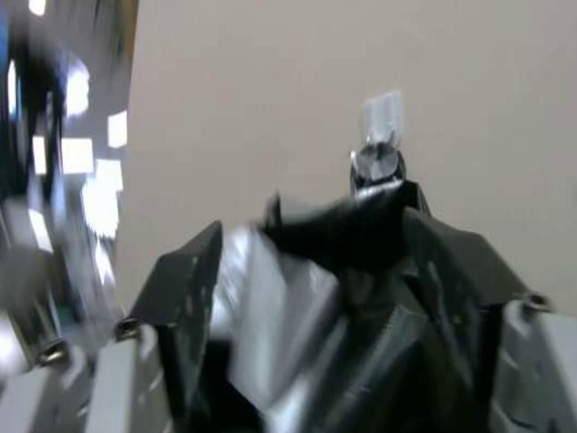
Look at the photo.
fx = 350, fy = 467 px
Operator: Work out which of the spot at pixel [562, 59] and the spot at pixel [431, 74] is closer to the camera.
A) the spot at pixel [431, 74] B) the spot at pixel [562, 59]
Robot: B
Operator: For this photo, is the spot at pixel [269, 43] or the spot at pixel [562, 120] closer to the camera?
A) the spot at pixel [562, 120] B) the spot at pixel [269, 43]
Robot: A
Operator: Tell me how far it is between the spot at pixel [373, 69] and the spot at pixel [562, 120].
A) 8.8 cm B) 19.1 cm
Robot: B
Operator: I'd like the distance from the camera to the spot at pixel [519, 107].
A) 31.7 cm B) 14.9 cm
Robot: A
